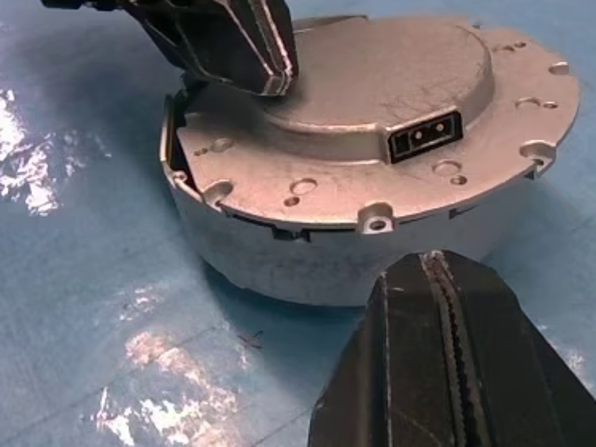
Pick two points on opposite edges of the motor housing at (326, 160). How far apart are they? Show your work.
Physical size ≈ 8.9 cm
Edges: (161, 160), (555, 160)
Apparent size = 555 − 161 = 394 px
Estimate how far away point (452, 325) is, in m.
0.075
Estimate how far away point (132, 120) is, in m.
0.224
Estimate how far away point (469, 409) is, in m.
0.065
